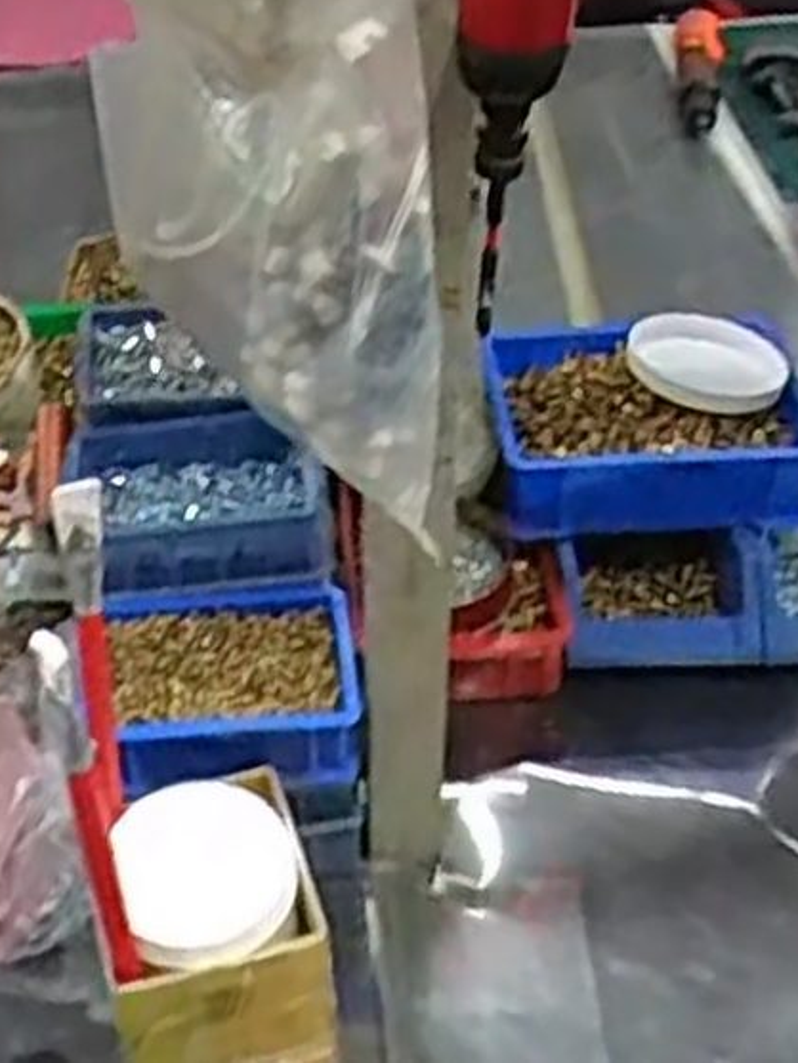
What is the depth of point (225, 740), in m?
0.787
